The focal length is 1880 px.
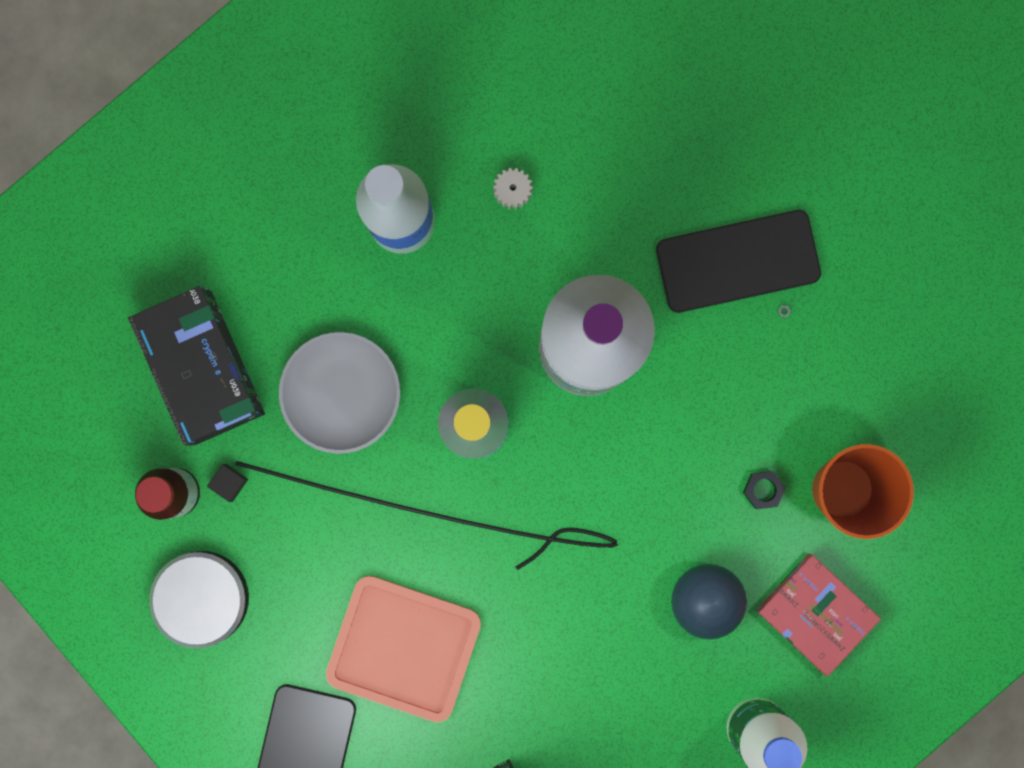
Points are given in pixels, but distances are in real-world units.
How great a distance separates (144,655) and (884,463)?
682 mm

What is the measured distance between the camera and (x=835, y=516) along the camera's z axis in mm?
1687

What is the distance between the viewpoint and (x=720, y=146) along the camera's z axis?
1713 mm

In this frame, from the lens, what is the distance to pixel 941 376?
1704mm

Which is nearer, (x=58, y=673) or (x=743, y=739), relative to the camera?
(x=743, y=739)

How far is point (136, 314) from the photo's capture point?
1.644 meters

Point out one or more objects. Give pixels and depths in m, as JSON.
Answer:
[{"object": "bottle", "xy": [395, 208], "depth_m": 1.520}, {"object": "gear", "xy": [511, 182], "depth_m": 1.692}]

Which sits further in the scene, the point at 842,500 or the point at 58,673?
the point at 58,673

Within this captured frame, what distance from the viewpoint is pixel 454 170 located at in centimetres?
171.2

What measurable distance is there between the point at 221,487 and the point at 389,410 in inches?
6.49

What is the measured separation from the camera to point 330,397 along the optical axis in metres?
1.701

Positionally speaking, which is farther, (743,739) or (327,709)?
(327,709)

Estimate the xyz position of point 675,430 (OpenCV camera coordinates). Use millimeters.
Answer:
(148, 42, 1703)

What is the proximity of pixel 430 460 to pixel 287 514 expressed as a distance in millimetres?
139

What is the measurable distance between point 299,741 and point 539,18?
69.1cm

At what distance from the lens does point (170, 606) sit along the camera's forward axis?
1.663m

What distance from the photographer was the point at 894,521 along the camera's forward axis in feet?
5.230

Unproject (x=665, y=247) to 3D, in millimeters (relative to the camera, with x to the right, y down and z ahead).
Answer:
(139, -124, 1701)
